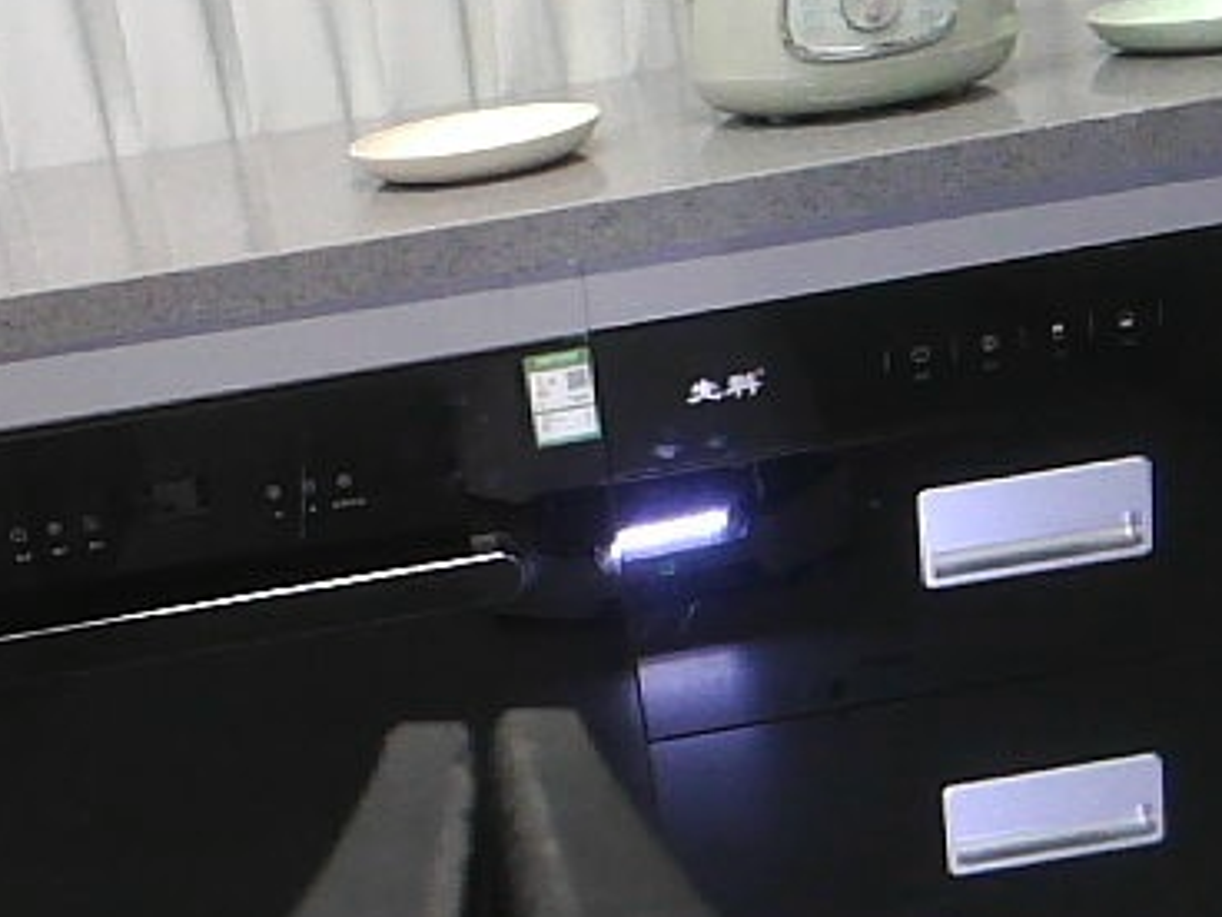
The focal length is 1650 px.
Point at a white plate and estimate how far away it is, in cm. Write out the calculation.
Location: (406, 144)
Endpoints: (362, 163), (591, 125)
Apparent size = √((591 - 362)² + (163 - 125)²) = 232 px
True size ≈ 17.1 cm
Distance = focal length × true size / apparent size = 1650 × 17.1 / 232 = 121.6 cm
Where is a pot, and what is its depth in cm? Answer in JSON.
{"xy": [881, 11], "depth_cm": 114.7}
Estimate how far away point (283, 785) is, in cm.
119.0
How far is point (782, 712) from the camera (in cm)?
121.2
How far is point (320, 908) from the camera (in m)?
0.09
